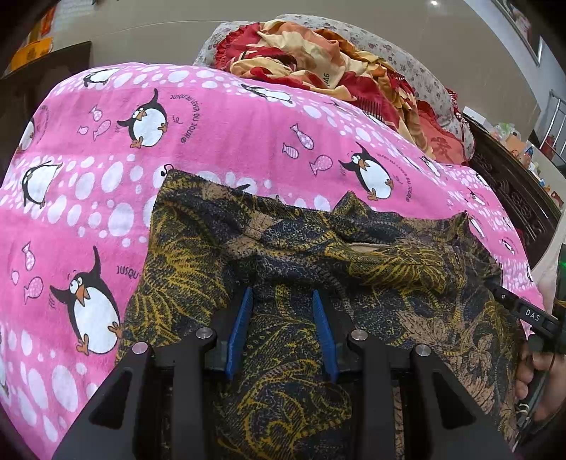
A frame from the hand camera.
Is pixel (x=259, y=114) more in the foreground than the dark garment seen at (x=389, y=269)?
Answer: No
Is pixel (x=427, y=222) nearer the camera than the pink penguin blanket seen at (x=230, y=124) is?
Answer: No
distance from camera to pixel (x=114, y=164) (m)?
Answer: About 0.113 metres.
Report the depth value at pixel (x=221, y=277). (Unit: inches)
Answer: About 4.0 inches.
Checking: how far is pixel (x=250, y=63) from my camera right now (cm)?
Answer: Looks like 27.3 centimetres.
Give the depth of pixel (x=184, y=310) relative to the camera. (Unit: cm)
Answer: It's 8.6 centimetres away.
